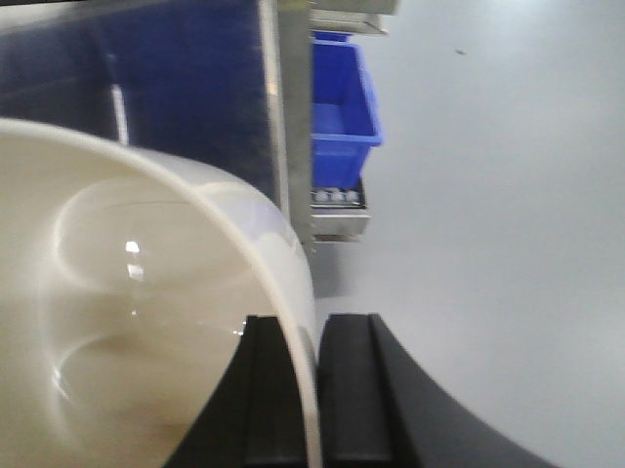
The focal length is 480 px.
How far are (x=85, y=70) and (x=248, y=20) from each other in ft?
0.591

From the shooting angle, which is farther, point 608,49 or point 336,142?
point 608,49

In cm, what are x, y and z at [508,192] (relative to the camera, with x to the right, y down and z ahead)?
(57.4, -7.6, 142.5)

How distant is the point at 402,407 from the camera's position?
77 millimetres

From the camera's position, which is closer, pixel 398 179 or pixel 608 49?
pixel 398 179

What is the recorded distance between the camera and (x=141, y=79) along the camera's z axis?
0.503 m

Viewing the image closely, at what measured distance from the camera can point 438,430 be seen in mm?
71

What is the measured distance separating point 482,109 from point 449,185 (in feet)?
1.286

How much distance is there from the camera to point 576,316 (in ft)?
3.947

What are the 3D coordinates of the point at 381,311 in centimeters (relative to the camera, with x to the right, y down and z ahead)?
(16.8, 22.7, 117.6)

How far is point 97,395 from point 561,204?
147.8 cm

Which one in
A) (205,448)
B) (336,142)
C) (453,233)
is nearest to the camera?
(205,448)

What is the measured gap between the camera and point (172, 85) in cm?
48.6

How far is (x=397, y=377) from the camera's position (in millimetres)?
86

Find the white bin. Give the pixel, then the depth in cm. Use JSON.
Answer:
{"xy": [147, 293], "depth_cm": 17.7}

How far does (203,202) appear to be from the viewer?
0.094 metres

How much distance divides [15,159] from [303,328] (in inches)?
3.79

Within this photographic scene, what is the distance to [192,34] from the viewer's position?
0.530m
